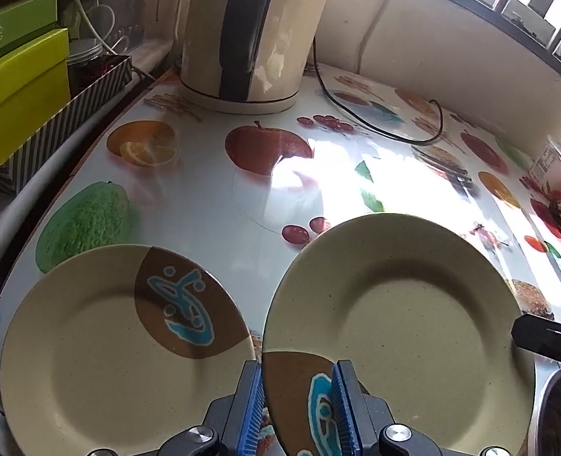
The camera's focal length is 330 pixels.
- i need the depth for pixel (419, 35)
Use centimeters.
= 46.4
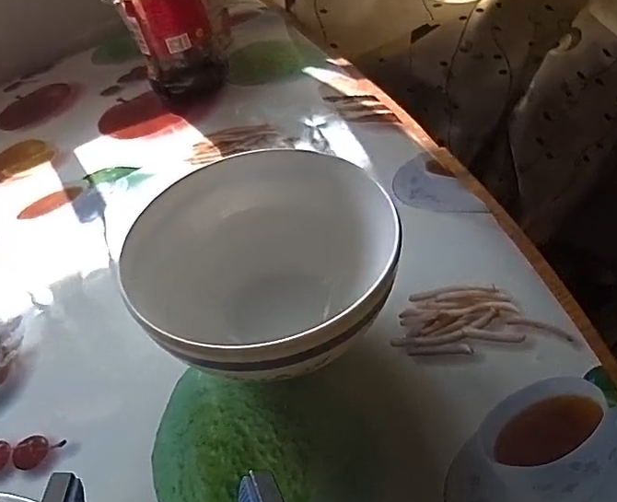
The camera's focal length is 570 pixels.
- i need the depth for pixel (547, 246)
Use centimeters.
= 63.3
